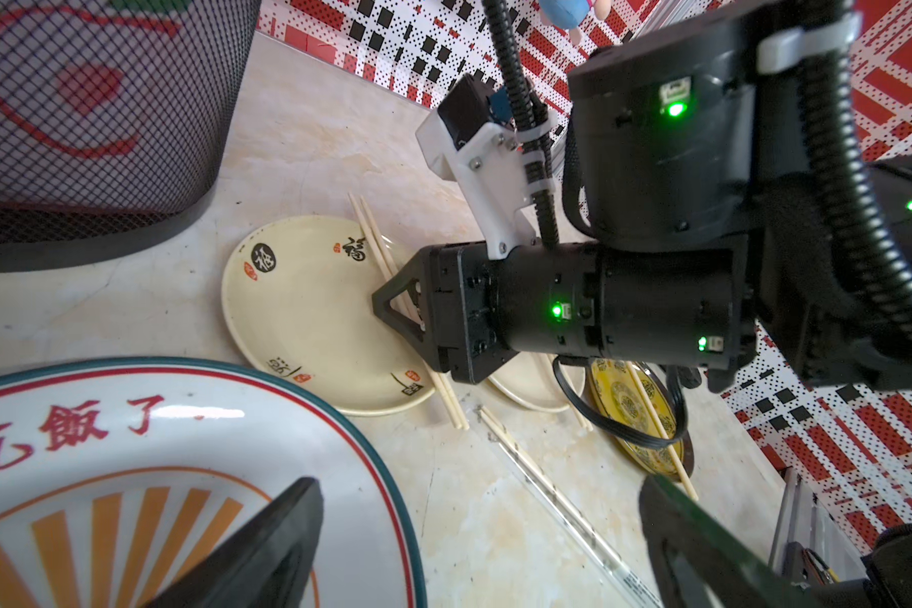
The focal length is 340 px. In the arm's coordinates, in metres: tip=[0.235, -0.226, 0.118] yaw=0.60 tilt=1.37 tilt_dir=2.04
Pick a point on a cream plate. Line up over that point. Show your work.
Cream plate: at (303, 277)
Where the gripper would land: (357, 576)
Gap right in the image ≈ -0.078 m
Gap up in the image ≈ 0.144 m
Image right, in the arm's axes = (cos(yaw), sin(yaw)) = (cos(0.60), sin(0.60)) = (0.825, 0.565)
Image up, in the arm's axes = (-sin(yaw), cos(yaw)) = (-0.565, 0.825)
Move = gap right × image right + gap up × image up = -0.078 × (0.825, 0.565) + 0.144 × (-0.565, 0.825) = (-0.146, 0.075) m
Target = tip + move = (0.235, -0.226) + (-0.146, 0.075) = (0.089, -0.151) m
Length of the move = √((-0.146)² + 0.075²) = 0.164 m
Lined up before moving (within 0.02 m)? 0.164 ≥ 0.02, so no
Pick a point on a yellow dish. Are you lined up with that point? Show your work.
Yellow dish: at (617, 397)
Where the gripper would land: (357, 576)
Gap right in the image ≈ 0.241 m
Gap up in the image ≈ 0.175 m
Image right, in the arm's axes = (cos(yaw), sin(yaw)) = (cos(0.60), sin(0.60)) = (0.825, 0.565)
Image up, in the arm's axes = (-sin(yaw), cos(yaw)) = (-0.565, 0.825)
Move = gap right × image right + gap up × image up = 0.241 × (0.825, 0.565) + 0.175 × (-0.565, 0.825) = (0.100, 0.281) m
Target = tip + move = (0.235, -0.226) + (0.100, 0.281) = (0.335, 0.055) m
Length of the move = √(0.100² + 0.281²) = 0.298 m
Lined up (within 0.02 m)? 0.298 ≥ 0.02, so no
